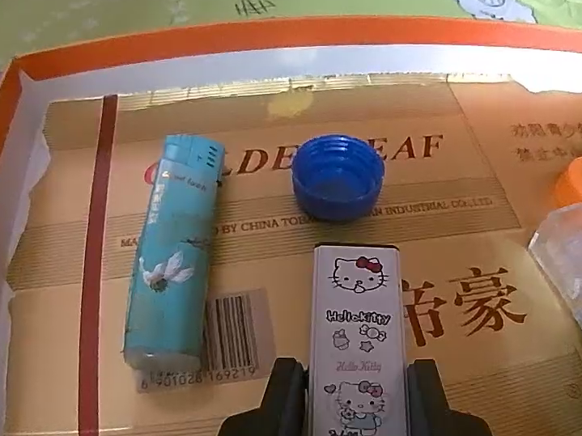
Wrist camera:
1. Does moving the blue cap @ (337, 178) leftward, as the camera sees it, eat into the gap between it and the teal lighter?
Yes
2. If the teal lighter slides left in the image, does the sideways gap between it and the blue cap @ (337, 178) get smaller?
No
